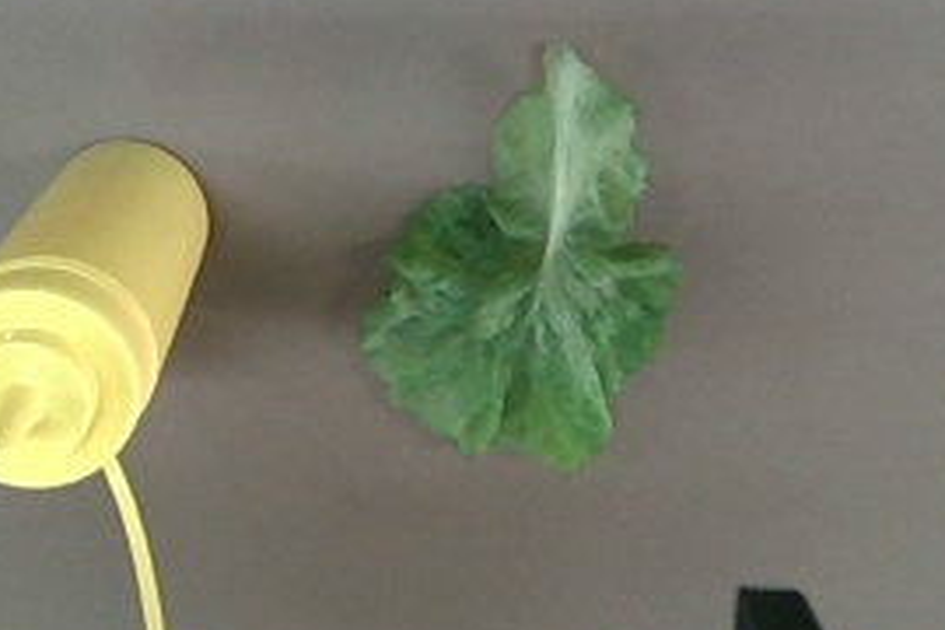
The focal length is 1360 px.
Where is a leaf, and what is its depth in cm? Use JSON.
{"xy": [519, 313], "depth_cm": 53.4}
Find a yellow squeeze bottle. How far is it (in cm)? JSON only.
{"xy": [47, 362], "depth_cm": 37.2}
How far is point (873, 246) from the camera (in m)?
0.55
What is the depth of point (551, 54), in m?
0.51
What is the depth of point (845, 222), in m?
0.54
